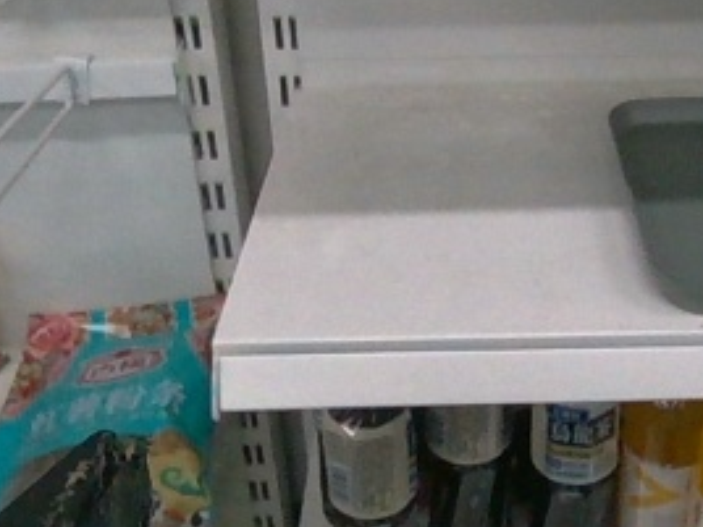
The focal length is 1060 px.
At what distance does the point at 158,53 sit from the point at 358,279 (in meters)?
0.331

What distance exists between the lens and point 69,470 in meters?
0.095

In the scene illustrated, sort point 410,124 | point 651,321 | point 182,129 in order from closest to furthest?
point 651,321
point 410,124
point 182,129

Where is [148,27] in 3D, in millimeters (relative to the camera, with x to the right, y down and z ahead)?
(-155, -183, 828)

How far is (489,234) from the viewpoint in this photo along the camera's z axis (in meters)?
0.632

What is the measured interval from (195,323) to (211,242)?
0.238 feet

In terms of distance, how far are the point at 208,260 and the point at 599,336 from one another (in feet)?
1.586

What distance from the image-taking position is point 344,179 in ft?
2.324

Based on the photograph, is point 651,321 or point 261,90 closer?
point 651,321

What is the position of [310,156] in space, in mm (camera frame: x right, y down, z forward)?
(-27, -76, 739)

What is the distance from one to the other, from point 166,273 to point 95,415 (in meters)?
0.165

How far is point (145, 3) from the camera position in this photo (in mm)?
818

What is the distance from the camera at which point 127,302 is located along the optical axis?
968 mm

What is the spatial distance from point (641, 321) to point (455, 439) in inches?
9.09

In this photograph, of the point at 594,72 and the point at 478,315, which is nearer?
the point at 478,315

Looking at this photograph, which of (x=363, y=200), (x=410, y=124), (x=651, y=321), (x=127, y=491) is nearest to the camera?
(x=127, y=491)

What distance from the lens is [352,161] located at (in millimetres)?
731

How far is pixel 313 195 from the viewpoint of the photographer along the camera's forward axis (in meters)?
0.693

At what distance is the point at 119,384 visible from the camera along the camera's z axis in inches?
33.82

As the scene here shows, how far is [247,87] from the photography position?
2.848ft

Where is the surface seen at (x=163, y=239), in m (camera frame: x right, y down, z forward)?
(-0.160, -0.022, 0.936)

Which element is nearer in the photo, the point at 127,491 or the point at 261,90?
the point at 127,491

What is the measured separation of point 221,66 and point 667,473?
46.2 cm
